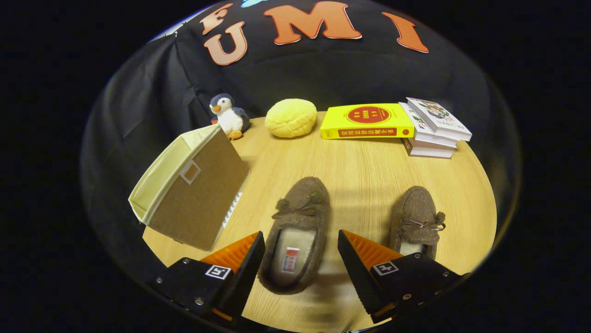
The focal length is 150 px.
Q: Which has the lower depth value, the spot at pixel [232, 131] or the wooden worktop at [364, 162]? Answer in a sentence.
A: The wooden worktop at [364, 162] is nearer the lens.
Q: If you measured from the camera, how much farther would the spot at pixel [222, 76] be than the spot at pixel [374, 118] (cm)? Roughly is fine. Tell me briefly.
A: Around 25 cm, I think.
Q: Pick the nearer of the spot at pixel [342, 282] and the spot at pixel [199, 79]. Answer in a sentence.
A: The spot at pixel [342, 282] is nearer the lens.
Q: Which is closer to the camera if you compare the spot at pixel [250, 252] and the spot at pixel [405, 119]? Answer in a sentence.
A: The spot at pixel [250, 252] is closest.
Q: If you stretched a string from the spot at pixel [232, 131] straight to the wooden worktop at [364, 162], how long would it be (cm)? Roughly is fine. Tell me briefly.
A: About 50 cm, straight-line.
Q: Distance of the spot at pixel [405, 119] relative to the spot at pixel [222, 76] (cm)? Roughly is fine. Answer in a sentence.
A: That's roughly 93 cm.
